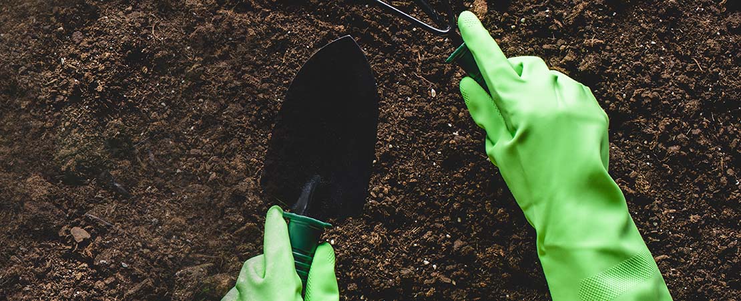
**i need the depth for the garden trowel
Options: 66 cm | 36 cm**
66 cm

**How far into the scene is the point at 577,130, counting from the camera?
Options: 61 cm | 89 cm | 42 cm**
61 cm

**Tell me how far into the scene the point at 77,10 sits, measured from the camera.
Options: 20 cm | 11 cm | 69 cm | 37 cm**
69 cm

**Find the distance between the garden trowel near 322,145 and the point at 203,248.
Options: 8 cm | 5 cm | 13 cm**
13 cm

